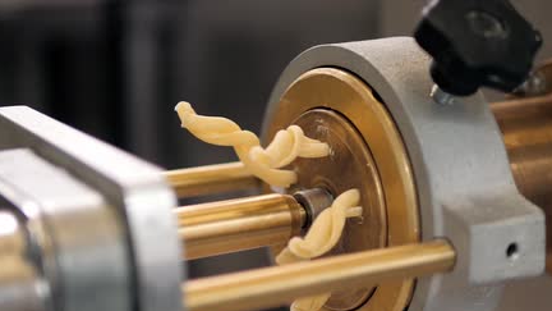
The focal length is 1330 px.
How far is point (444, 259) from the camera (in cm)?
48.5
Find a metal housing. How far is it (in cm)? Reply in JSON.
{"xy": [445, 199], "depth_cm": 49.3}
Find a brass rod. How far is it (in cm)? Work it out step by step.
Location: (312, 278)
Endpoints: (184, 303), (455, 252)
Size in the image = √((455 − 184)² + (303 − 252)²) = 276 px
True size ≈ 9.4 cm
Distance from the camera = focal length × true size / size in the image = 1330 × 9.4 / 276 = 45.3 cm
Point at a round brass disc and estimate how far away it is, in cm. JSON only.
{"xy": [367, 173], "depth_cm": 52.1}
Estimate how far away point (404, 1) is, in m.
0.684
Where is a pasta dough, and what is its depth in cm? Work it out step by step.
Location: (252, 146)
Endpoints: (175, 110), (327, 155)
Size in the image = √((327 − 175)² + (155 − 110)²) = 159 px
True size ≈ 6.4 cm
Distance from the camera = focal length × true size / size in the image = 1330 × 6.4 / 159 = 53.5 cm
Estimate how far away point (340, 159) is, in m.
0.534
